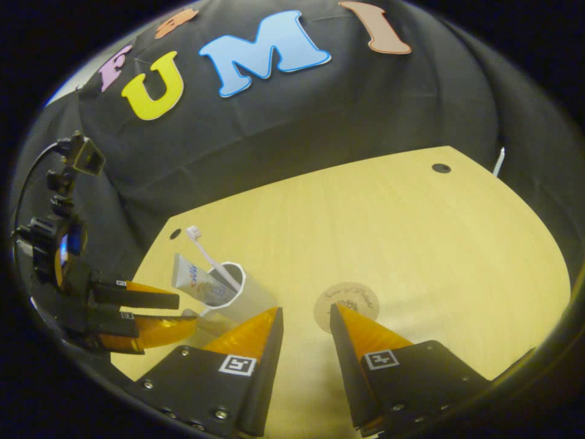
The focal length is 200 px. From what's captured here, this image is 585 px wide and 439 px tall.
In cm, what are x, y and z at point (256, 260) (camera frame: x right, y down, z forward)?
(-7.4, 9.3, 38.4)

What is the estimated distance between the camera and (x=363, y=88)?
0.425 m

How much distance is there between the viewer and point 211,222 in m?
0.603

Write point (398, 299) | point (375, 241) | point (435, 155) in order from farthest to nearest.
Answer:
point (435, 155), point (375, 241), point (398, 299)

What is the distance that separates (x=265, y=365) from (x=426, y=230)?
339mm

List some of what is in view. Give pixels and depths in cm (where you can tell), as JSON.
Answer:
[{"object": "cup", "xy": [242, 298], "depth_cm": 20.8}, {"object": "coaster", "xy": [347, 302]}]

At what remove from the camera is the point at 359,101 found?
0.461 meters

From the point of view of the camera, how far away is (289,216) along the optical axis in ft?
1.570

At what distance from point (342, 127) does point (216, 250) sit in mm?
541

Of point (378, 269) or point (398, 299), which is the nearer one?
point (398, 299)

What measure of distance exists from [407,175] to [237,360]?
54.2 cm

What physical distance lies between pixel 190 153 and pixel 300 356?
2.463 feet

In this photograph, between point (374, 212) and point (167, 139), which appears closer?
point (374, 212)

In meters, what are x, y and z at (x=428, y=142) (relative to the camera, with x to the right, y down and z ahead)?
(0.475, -0.315, 0.515)

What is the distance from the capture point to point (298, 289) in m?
0.293

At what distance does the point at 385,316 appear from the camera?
20.4 centimetres

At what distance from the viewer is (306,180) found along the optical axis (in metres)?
0.617

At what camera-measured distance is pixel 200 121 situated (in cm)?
53.9
